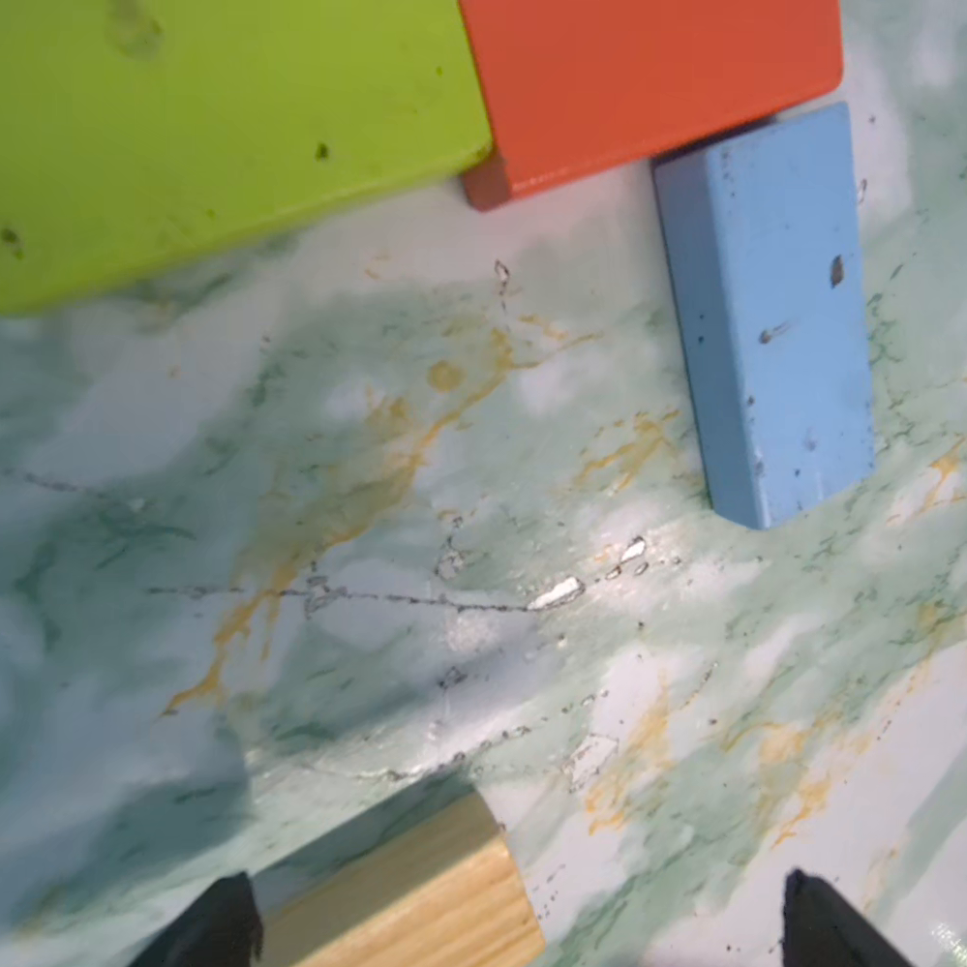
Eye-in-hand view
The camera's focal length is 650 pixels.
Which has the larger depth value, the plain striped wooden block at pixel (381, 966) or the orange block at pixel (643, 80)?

the plain striped wooden block

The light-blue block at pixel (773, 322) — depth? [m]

0.107 m

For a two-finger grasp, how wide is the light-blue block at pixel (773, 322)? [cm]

3.1 cm

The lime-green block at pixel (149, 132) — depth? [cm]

6.8 cm

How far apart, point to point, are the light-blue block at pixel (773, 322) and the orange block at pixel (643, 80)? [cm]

4.0 cm

